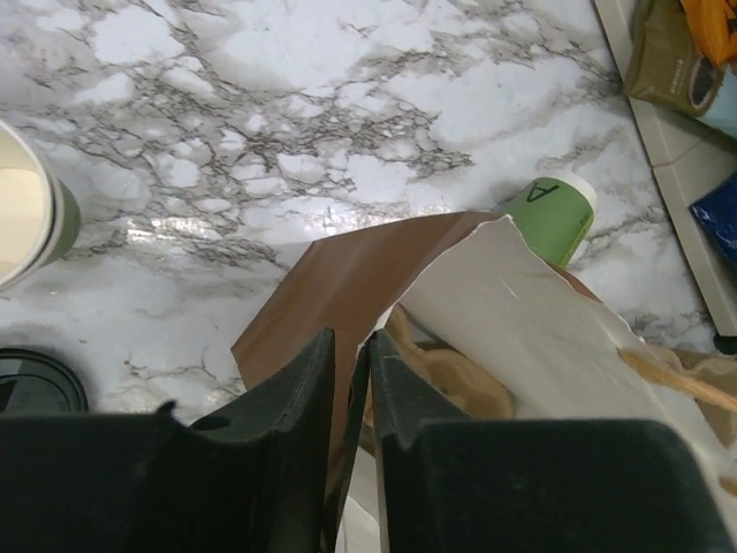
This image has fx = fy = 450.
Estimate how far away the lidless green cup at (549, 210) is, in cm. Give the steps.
Real span ≈ 6.5 cm
Edges: (522, 192), (585, 234)
Span in the image = sqrt((585 - 522)^2 + (234 - 192)^2) = 76 px
Distance from the camera = focal length * real span / span in the image = 450 * 6.5 / 76 = 38.5 cm
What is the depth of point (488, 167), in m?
0.435
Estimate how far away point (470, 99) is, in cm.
42.3
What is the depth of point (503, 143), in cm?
43.9
